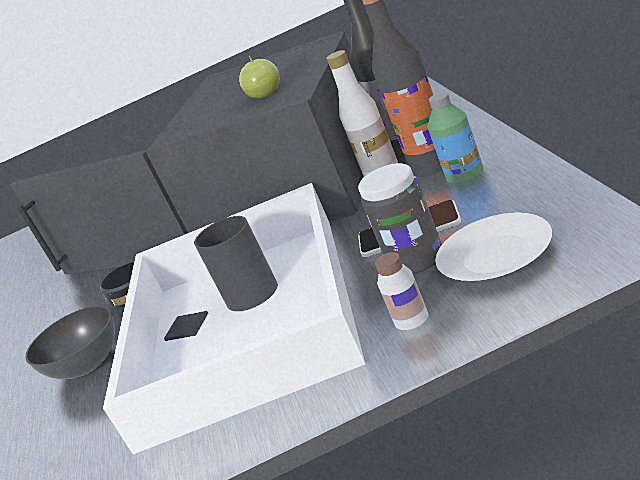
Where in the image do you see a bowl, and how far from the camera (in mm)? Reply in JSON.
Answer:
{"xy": [72, 340], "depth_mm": 1314}

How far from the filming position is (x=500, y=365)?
0.956 metres

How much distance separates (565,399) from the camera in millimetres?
1816

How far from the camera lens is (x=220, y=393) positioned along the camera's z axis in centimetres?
101.0

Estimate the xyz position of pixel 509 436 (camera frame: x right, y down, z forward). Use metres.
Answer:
(0.392, 0.407, 1.787)

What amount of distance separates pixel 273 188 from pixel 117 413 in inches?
19.02

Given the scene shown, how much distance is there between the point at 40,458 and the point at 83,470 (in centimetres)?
9.3

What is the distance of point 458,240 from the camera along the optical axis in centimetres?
114.5

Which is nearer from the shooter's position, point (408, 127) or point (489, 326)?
point (489, 326)

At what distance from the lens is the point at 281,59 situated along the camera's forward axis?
1539 millimetres

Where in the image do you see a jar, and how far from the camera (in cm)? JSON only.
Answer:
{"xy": [400, 216], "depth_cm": 109.5}

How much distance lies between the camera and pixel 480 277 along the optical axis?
1047mm

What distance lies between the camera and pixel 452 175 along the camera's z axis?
1.316m

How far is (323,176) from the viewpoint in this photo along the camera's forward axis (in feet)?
4.381

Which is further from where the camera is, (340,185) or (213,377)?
(340,185)

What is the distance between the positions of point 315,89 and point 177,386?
1.737ft

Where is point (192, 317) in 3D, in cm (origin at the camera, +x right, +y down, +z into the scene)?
(-18.6, 11.3, 125.7)

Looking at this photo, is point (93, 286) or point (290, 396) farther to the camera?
point (93, 286)

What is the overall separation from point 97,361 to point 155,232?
0.972ft
